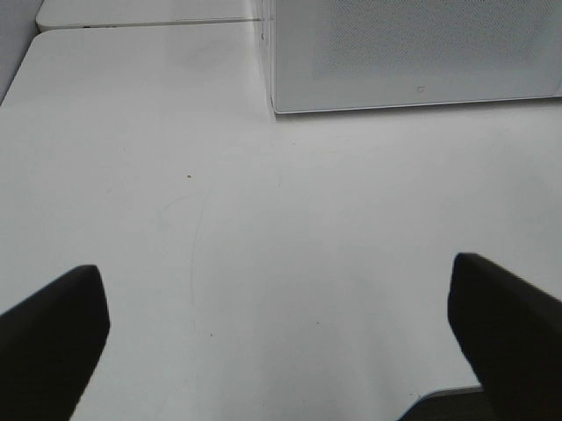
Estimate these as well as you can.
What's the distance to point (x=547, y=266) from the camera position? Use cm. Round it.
Looks like 40 cm.
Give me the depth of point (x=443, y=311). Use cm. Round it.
Around 38 cm.
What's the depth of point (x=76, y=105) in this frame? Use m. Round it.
Somewhere near 0.56 m.
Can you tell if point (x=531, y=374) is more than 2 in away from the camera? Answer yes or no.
yes
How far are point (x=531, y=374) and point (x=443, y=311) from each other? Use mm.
Somewhere around 309 mm.
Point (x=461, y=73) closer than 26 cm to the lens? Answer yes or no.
no
